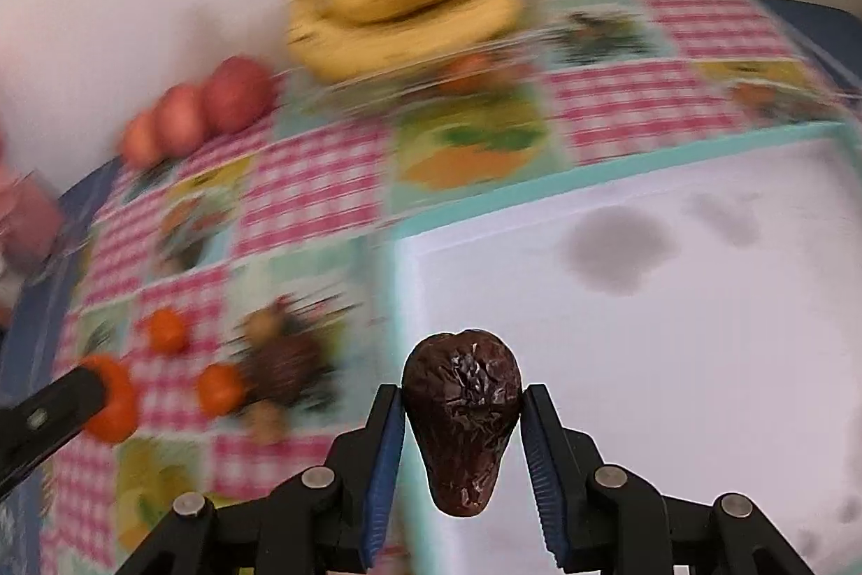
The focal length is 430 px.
Question: Edge to edge, how wide is the dark brown wrinkled fruit near (461, 382)? (in cm) Reply in plain English.
Answer: That'd be about 2.7 cm.

Question: Which one is less deep in the scene, the tray near (730, 309) or the dark brown wrinkled fruit near (461, 382)? Reply in plain English.
Answer: The dark brown wrinkled fruit is in front.

